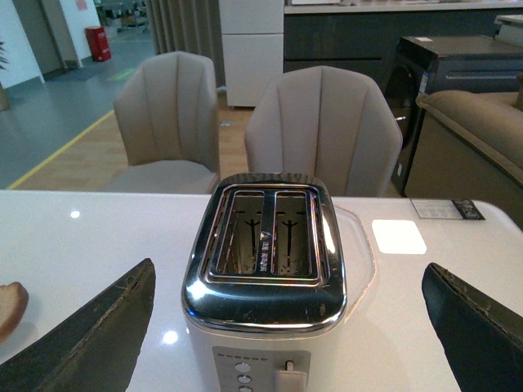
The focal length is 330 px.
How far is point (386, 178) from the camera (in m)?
1.065
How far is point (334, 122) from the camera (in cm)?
109.9
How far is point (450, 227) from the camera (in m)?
0.660
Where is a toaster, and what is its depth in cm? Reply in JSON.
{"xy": [264, 290], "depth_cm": 29.0}
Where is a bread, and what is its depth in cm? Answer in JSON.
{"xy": [13, 294], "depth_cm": 45.1}
